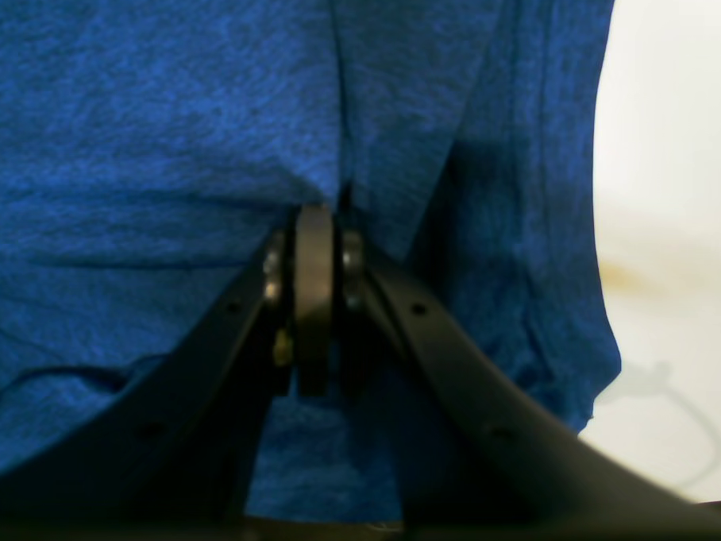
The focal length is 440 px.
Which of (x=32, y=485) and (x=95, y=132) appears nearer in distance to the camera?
(x=32, y=485)

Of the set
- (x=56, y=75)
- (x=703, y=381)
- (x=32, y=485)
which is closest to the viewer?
(x=32, y=485)

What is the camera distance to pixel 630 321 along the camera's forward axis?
15.5 cm

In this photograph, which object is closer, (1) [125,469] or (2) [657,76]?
(1) [125,469]

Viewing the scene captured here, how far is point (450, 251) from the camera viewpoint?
0.445 feet

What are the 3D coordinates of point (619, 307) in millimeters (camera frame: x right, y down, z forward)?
(86, 13, 152)

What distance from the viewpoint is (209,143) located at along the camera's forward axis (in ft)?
0.39

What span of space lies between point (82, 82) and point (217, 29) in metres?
0.04

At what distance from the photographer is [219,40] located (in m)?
0.11

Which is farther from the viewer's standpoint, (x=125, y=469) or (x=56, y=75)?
(x=56, y=75)

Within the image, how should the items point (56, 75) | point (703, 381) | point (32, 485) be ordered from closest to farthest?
point (32, 485), point (56, 75), point (703, 381)

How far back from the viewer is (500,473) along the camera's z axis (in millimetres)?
52

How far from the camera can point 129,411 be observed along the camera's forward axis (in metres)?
0.06

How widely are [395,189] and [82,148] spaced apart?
0.298 ft

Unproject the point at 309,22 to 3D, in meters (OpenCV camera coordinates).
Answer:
(-0.013, -0.062, 0.109)

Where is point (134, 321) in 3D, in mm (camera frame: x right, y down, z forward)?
(-79, 18, 146)

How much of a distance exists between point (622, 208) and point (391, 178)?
0.07 m

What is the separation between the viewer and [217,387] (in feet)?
0.21

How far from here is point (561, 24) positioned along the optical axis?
110 mm

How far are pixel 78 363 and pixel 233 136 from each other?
106mm

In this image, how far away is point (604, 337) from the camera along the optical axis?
0.14 m

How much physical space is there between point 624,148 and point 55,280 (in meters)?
0.19
